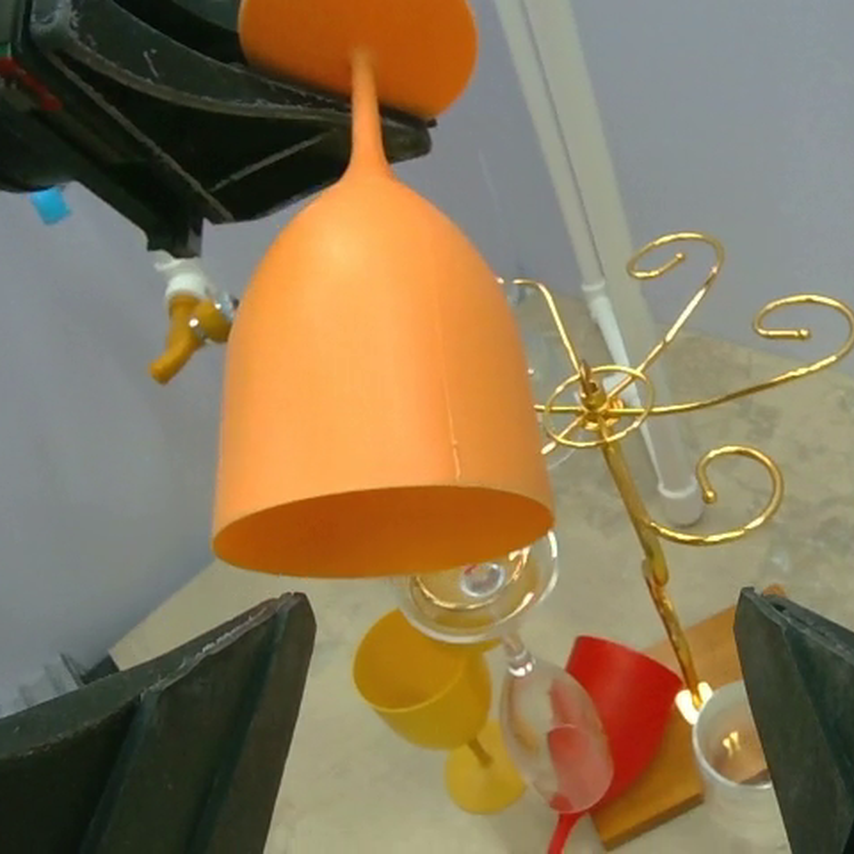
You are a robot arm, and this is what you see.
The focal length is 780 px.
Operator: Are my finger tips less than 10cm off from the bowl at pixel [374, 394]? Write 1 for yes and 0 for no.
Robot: 1
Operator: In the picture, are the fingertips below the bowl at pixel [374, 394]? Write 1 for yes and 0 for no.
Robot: 1
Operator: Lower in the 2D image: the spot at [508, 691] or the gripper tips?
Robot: the spot at [508, 691]
